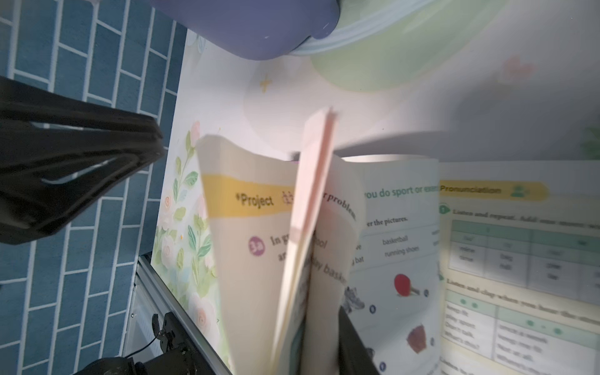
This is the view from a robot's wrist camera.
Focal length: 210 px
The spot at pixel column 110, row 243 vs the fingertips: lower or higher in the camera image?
In the camera image, the spot at pixel column 110, row 243 appears higher than the fingertips.
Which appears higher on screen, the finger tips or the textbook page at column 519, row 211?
The textbook page at column 519, row 211 is higher in the camera image.
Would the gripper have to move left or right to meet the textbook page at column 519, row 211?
To grasp the textbook page at column 519, row 211, the jaws have to slide right.
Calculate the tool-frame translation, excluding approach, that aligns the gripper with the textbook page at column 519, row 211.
The alignment correction needed for the textbook page at column 519, row 211 in the gripper frame is 5.2 inches to the right and 0.8 inches up.
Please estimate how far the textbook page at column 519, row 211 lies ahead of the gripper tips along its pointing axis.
The remaining forward travel before the fingers are even with the textbook page at column 519, row 211 is 1.9 inches.
